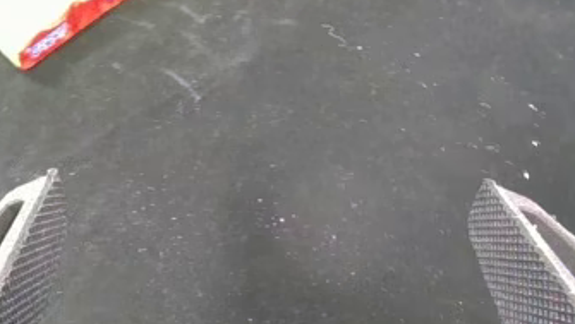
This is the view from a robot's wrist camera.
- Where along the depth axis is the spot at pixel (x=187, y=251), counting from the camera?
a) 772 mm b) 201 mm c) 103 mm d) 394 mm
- b
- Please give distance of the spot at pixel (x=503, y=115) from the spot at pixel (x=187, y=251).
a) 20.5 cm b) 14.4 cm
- b
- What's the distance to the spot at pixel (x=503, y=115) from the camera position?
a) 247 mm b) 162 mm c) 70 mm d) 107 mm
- a
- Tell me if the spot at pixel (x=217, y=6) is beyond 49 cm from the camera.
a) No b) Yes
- a
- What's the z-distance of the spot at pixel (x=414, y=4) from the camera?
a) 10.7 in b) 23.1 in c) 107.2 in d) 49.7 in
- a
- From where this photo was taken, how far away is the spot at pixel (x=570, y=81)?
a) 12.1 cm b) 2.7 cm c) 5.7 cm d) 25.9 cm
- d
